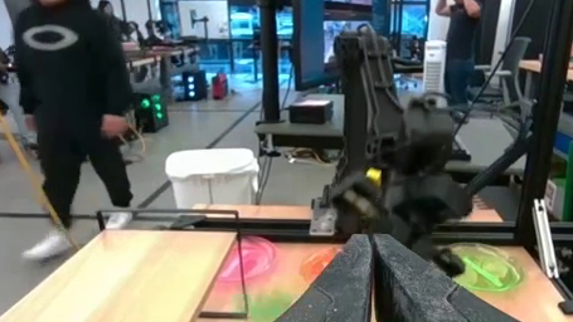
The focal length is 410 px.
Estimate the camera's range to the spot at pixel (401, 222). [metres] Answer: ~0.457 m.
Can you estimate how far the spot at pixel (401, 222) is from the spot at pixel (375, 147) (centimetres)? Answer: ~11.8 cm.
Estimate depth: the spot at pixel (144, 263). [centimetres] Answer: ~52.2 cm.
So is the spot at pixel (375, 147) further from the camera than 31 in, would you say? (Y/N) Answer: N.
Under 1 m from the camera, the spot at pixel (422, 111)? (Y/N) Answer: Y.
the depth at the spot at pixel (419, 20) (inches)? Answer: ~183.9 in.
